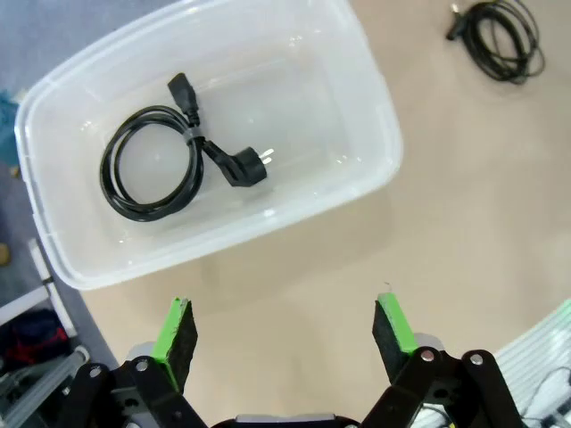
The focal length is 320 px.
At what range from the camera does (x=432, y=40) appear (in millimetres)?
346

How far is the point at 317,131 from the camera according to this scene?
0.352 m

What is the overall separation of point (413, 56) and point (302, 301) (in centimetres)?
33.6

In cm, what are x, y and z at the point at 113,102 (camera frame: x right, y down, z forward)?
(-19.6, -13.4, 31.9)

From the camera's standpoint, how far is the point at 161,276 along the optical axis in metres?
0.372

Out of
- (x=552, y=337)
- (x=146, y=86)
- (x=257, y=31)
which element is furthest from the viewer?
(x=552, y=337)

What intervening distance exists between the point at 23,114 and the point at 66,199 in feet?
0.338

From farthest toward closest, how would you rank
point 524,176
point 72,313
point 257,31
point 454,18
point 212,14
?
point 72,313 → point 524,176 → point 454,18 → point 257,31 → point 212,14

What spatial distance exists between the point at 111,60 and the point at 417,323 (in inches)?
18.52

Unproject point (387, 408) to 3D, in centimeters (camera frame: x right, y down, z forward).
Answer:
(2.6, 4.9, 7.1)

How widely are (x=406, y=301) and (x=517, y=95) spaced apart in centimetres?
34.0

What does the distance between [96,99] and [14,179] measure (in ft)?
4.669

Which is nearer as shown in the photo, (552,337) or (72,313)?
(552,337)

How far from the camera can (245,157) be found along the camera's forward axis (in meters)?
0.309

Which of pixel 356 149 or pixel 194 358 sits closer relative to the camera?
pixel 356 149

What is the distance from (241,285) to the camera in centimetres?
37.6

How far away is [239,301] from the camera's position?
0.379 meters

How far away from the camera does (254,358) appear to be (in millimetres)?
389

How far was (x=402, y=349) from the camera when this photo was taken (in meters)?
0.097

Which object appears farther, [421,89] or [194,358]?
[194,358]

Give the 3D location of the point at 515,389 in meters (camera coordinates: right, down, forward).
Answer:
(0.588, 0.432, 0.591)

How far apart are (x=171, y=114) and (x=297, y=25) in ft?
0.531

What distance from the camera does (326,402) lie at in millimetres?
401
